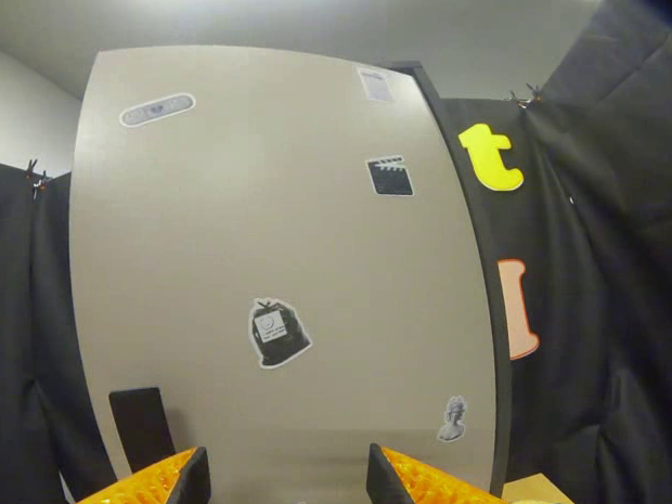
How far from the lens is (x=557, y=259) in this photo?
1.112 ft

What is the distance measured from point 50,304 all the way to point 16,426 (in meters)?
0.348

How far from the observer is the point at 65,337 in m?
0.546

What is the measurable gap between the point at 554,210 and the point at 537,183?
4.3cm

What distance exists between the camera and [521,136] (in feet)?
1.166

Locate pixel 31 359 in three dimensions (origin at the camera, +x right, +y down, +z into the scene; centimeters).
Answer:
(-65.8, 23.6, 50.3)

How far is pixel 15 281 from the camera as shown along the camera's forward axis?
21.74 inches

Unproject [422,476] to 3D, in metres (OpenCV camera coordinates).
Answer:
(0.036, 0.090, 0.099)

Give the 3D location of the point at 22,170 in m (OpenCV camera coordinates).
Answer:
(-0.852, -0.320, 0.655)

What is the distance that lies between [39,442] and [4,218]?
2.149ft

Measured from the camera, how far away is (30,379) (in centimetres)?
48.4

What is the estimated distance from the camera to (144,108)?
18.2cm

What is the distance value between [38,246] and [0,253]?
13.5 centimetres

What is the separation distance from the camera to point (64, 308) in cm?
56.9

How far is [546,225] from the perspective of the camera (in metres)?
0.351

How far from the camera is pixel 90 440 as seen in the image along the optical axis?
482 mm

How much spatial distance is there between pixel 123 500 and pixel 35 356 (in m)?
0.747
